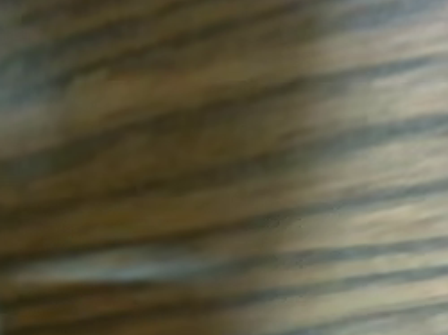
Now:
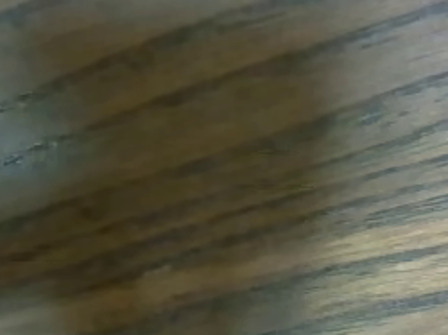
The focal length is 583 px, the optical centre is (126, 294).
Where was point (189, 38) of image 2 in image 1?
out of view
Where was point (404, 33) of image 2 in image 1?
out of view
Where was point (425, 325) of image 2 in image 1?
[402, 159]
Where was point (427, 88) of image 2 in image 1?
out of view
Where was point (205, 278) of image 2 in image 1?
[149, 90]
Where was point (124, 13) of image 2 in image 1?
out of view
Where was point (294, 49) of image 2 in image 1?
out of view
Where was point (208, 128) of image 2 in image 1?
out of view
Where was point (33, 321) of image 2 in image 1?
out of view
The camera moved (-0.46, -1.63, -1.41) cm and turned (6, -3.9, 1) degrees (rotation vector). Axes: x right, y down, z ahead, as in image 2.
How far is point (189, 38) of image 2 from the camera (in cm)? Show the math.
Match in image 1: out of view, so can't triangulate
Depth by eye ≈ 7.8 cm
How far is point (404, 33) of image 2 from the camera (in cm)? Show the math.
Match in image 1: out of view, so can't triangulate
Depth by eye ≈ 7.7 cm
